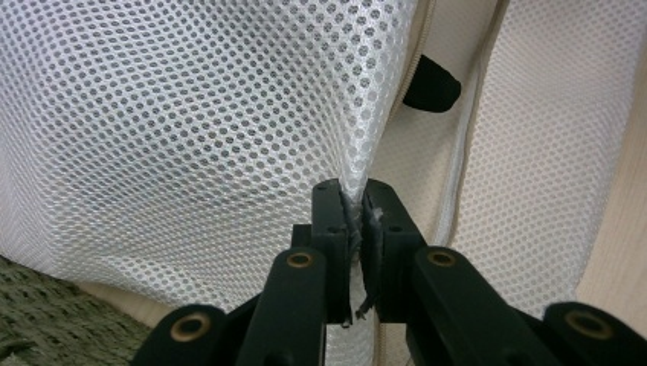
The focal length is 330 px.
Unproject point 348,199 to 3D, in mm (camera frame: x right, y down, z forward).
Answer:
(8, 5, 95)

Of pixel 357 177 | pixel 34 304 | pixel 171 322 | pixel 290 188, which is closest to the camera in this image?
pixel 171 322

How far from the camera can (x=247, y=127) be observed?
132 mm

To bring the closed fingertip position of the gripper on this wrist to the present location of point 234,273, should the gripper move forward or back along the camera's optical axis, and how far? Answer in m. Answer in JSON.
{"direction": "forward", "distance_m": 0.048}

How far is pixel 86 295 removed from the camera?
0.651 ft

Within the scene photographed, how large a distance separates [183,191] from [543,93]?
0.693 feet

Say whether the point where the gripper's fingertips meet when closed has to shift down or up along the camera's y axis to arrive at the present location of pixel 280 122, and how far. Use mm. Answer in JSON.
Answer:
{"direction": "up", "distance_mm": 30}

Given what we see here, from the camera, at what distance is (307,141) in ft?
0.404

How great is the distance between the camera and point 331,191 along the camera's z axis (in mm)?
96

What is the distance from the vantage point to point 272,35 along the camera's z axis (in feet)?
0.392

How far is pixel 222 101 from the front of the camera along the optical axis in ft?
0.446

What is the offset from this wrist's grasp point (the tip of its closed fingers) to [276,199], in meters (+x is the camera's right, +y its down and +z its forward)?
(-0.029, 0.000, 0.020)

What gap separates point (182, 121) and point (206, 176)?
2.5 centimetres

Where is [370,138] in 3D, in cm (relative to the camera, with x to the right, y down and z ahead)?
(1.4, -1.3, 9.4)

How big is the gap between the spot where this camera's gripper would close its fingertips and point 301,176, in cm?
2.5

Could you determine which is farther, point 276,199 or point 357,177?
point 276,199

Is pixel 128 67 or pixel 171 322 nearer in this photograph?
pixel 171 322

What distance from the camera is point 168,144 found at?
0.454ft

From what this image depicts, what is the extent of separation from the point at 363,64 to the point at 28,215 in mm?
192

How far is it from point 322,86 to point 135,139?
0.287 feet

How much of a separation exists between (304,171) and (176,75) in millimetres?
72

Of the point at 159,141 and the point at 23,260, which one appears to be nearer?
the point at 159,141

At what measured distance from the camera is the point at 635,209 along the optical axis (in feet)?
0.575

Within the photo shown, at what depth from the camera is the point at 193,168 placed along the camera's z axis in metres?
0.140

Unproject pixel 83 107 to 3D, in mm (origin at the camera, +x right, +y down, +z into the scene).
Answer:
(-103, -32, 141)

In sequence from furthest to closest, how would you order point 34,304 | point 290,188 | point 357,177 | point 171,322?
point 34,304 → point 290,188 → point 357,177 → point 171,322

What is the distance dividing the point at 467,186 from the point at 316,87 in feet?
0.408
